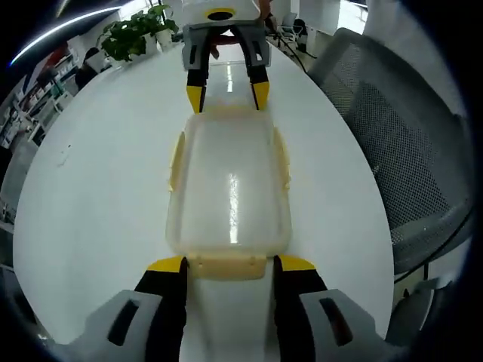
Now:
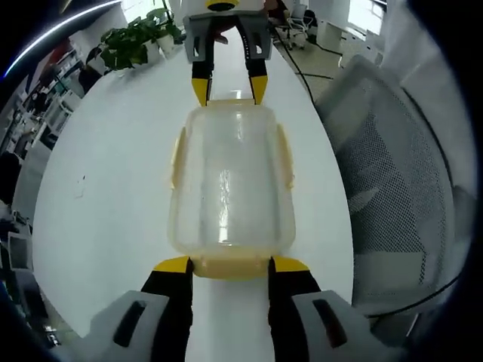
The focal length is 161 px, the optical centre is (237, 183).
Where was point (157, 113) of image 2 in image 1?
[153, 83]
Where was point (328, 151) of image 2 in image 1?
[327, 101]
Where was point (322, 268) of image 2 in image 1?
[354, 208]
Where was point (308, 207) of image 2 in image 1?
[319, 140]
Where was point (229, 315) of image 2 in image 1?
[231, 294]
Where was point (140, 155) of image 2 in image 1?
[131, 113]
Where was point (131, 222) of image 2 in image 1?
[108, 172]
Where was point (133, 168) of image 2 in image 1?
[121, 124]
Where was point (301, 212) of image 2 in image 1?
[313, 144]
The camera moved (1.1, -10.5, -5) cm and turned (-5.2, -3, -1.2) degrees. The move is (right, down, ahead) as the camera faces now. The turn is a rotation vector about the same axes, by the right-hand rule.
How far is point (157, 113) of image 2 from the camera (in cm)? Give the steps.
Same point in image 1: (153, 83)
Lens distortion: too large to triangulate
Estimated depth ≈ 33.6 cm
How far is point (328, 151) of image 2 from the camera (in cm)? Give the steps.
Same point in image 1: (327, 101)
Lens distortion: too large to triangulate
Estimated depth ≈ 25.4 cm
